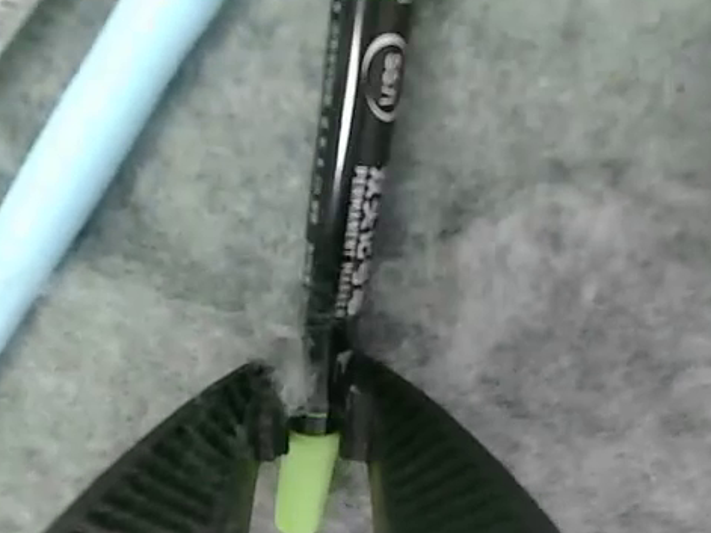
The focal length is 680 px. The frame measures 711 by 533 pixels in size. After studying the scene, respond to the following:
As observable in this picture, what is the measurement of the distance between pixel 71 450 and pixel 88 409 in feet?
0.03

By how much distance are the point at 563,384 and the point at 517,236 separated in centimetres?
3.1

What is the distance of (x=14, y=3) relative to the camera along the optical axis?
0.09 m

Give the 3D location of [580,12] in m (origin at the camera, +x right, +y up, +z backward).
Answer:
(0.031, 0.035, -0.093)

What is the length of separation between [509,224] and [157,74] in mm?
56

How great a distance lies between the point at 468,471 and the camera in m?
0.10

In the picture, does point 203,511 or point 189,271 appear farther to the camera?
point 189,271

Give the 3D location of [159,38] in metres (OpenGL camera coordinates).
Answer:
(-0.026, 0.031, -0.092)

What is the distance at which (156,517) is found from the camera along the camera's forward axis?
0.09 m

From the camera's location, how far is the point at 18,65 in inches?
3.88

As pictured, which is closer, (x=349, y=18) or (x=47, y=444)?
(x=349, y=18)

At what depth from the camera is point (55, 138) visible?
97 mm

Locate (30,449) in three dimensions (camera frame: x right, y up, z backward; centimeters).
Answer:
(-6.1, -3.4, -12.9)

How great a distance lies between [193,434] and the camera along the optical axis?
102 millimetres

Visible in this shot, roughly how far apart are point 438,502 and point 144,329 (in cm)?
5.7

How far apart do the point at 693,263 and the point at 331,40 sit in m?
0.07

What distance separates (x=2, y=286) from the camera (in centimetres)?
10.6

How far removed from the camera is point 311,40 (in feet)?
0.32

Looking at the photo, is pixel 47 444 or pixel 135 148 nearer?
pixel 135 148

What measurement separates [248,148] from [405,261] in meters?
0.03

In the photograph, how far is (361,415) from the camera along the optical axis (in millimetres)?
111
